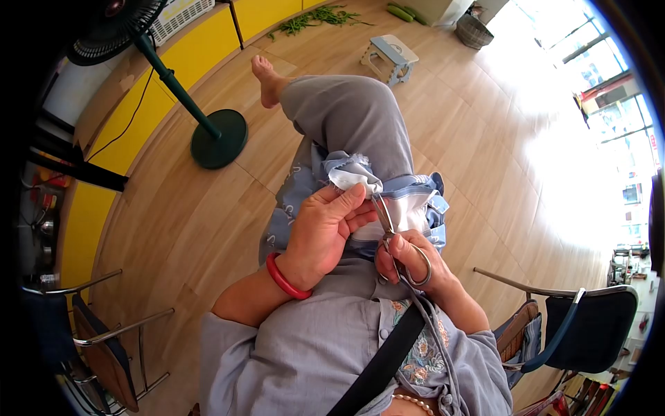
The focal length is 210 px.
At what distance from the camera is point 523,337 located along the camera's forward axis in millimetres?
452

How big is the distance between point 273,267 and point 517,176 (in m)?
1.553

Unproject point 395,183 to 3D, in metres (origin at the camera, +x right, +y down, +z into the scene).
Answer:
(0.083, -0.060, 0.323)

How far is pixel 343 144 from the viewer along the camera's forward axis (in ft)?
1.045

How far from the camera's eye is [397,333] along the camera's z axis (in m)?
0.212

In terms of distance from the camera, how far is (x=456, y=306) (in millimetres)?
262

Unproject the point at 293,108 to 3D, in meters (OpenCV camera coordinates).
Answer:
(-0.091, -0.212, 0.349)

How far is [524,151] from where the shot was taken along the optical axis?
3.574 ft

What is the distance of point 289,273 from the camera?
0.228m

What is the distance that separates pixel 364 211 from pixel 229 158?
800mm

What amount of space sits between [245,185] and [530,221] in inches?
69.55

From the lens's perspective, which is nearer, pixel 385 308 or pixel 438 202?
pixel 385 308

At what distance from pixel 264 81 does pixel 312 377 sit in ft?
2.233

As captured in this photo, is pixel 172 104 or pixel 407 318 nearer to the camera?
pixel 407 318

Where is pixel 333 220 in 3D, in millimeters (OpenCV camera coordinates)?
(-10, -1, 222)

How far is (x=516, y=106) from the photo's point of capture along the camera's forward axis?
1.128m

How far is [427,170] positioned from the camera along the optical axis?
96.3 cm

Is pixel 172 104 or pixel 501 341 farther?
pixel 172 104

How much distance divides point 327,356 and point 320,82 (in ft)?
1.330

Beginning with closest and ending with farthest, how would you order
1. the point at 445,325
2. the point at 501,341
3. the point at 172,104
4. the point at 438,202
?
the point at 445,325
the point at 438,202
the point at 501,341
the point at 172,104

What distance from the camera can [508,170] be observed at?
3.416 ft

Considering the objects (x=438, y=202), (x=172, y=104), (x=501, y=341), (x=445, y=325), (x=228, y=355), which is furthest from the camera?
(x=172, y=104)

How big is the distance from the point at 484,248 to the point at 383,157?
1.012m
